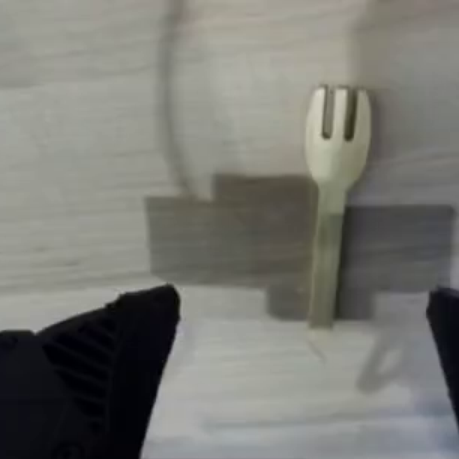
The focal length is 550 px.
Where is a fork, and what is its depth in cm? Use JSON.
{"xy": [329, 191], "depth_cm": 22.1}
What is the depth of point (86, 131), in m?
0.220
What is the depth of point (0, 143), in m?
0.225
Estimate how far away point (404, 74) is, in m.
0.204
